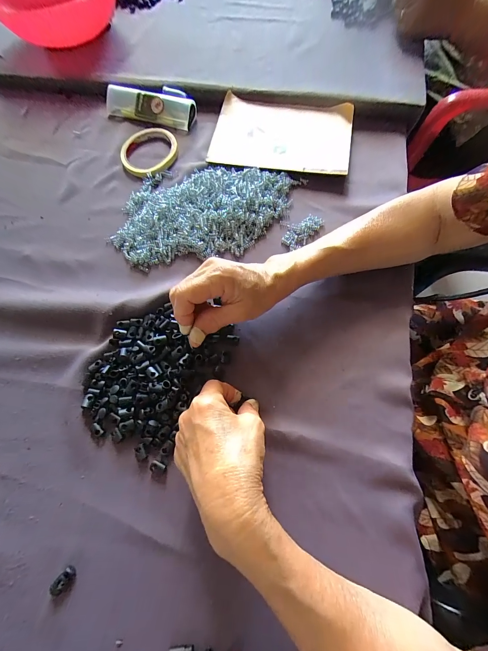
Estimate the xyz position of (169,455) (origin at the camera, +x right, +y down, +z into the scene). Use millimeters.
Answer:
(-75, 132, 265)

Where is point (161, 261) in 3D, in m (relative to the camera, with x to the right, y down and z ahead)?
(-0.109, -0.085, 0.349)

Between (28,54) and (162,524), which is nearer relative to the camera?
(162,524)

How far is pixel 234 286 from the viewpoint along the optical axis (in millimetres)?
235

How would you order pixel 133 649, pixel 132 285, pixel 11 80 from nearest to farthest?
pixel 133 649 < pixel 132 285 < pixel 11 80

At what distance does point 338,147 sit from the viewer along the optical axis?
41.4cm

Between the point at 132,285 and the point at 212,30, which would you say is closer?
the point at 132,285

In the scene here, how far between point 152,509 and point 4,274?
1.156ft

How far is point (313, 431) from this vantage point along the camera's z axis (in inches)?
10.50

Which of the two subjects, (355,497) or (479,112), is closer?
(355,497)

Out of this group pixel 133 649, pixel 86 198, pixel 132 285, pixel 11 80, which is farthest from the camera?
pixel 11 80

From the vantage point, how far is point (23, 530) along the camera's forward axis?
25.0 cm

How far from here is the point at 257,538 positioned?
0.542ft

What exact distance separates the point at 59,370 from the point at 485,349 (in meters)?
0.46

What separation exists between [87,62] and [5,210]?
413 millimetres

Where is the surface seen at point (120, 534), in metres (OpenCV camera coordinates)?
(-0.115, 0.195, 0.244)

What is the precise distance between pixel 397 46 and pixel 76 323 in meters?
0.72

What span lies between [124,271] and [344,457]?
33.6 centimetres

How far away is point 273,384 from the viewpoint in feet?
0.95

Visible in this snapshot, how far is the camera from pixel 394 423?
266 mm

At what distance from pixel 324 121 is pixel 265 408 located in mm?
448

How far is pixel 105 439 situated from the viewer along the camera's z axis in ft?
0.89

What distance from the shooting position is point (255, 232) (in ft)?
1.17
